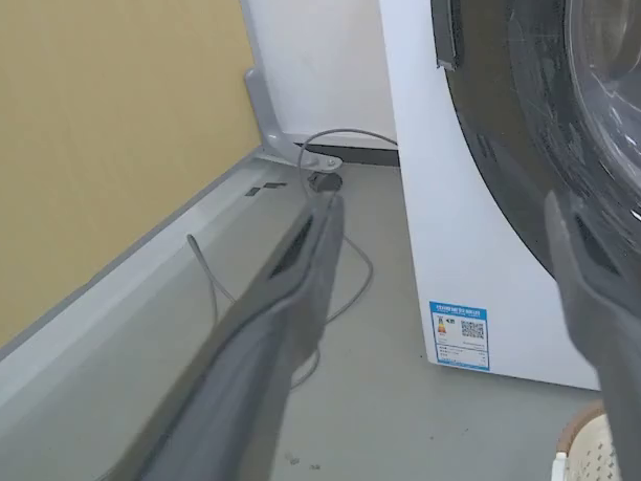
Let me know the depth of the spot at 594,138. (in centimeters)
39.4 cm
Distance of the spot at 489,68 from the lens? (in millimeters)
370 mm
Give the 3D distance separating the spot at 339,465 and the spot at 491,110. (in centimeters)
45.7 cm
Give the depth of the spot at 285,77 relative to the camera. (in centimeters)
114.8 cm
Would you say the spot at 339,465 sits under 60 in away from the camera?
yes
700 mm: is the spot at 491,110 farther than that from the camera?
no
